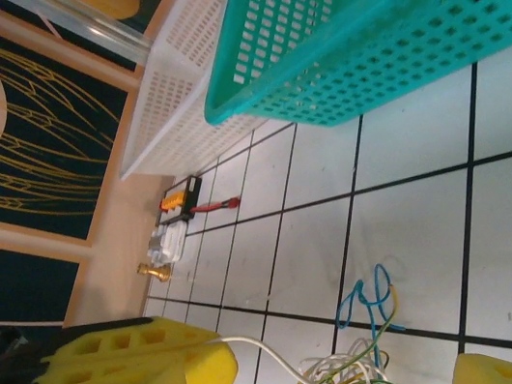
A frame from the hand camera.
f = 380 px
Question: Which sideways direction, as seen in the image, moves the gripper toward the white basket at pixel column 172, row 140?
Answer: Left

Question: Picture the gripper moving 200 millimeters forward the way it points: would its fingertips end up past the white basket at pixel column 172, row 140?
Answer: No

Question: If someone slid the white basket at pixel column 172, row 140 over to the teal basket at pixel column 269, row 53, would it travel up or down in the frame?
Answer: Up

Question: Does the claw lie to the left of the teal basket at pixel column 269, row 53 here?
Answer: No

